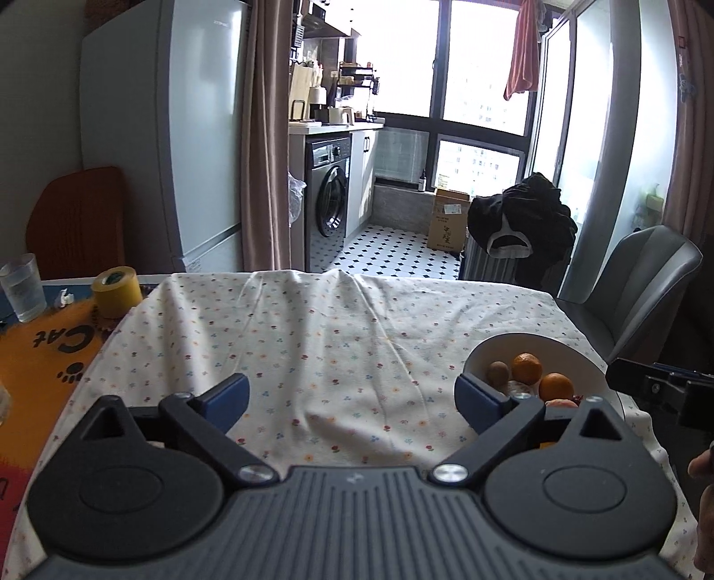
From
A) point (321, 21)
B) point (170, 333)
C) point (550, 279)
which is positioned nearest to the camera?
point (170, 333)

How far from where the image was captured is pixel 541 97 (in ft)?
6.183

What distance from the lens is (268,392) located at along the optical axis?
32.9 centimetres

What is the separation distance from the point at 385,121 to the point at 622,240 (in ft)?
7.246

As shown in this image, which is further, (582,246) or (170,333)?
(582,246)

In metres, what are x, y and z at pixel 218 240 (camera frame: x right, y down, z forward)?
(-0.466, -0.197, 1.073)

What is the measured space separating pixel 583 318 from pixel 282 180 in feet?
4.220

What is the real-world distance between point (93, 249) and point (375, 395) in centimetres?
95.3

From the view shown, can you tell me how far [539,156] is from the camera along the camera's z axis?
2.035 meters

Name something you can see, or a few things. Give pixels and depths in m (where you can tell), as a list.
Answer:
- fridge (170, 134): 0.724 m
- clear glass (20, 287)

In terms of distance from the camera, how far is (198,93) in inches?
30.20

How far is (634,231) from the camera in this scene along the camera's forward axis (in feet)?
3.115

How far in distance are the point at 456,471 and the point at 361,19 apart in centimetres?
281.2

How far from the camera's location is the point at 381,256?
2348mm

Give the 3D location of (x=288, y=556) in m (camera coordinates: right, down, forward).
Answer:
(-0.010, 0.040, 0.039)

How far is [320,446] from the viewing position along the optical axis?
0.280 meters

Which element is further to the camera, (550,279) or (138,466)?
(550,279)

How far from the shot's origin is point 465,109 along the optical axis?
2287mm
